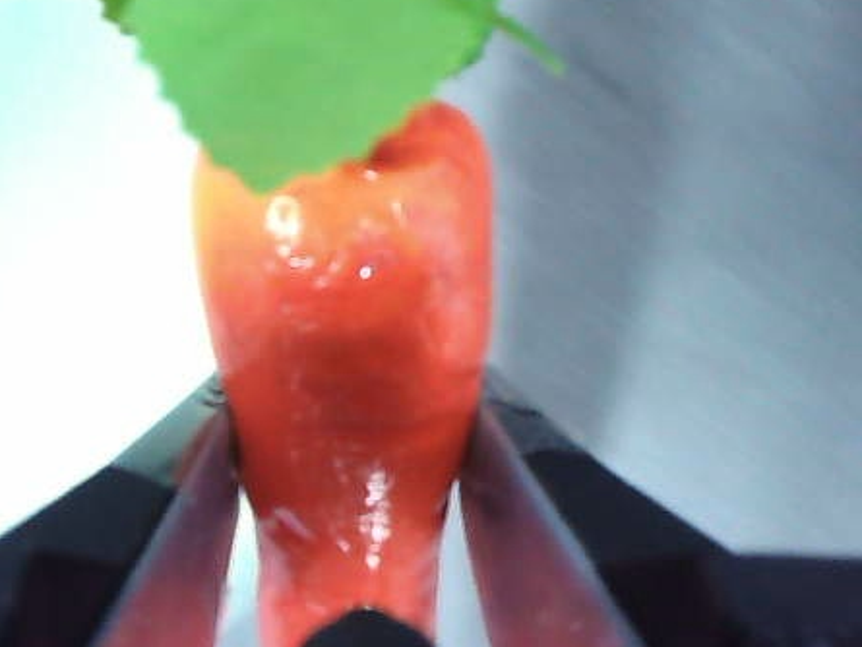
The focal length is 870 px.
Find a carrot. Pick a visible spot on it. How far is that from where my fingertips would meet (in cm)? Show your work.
Where the fingertips would meet: at (351, 384), depth ≈ 13.4 cm
Carrot: at (347, 277), depth ≈ 9.4 cm
Forward = object depth − fingertip depth = 9.4 − 13.4 = -4.0 cm
Right of the fingertips ≈ 0.0 cm
Down from the fingertips ≈ -1.9 cm
Straight-line distance = √(forward² + right² + down²) = √((-4.0)² + 0.0² + (-1.9)²) = 4.4 cm
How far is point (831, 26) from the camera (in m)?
0.204
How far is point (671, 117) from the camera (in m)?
0.211
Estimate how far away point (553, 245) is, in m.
0.215
